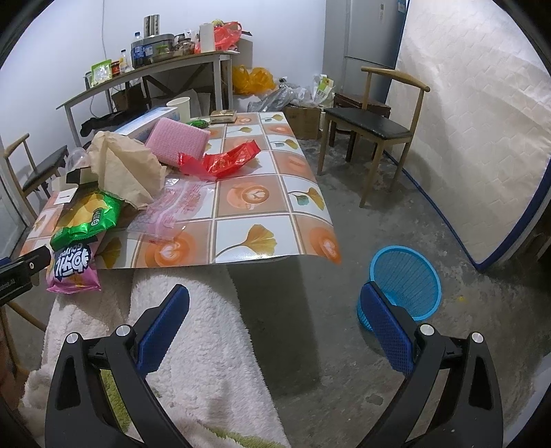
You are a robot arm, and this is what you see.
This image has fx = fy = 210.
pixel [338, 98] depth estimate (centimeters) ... 126.4
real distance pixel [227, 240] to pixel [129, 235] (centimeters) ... 14.2
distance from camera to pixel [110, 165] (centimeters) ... 21.4
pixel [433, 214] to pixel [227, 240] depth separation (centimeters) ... 79.4
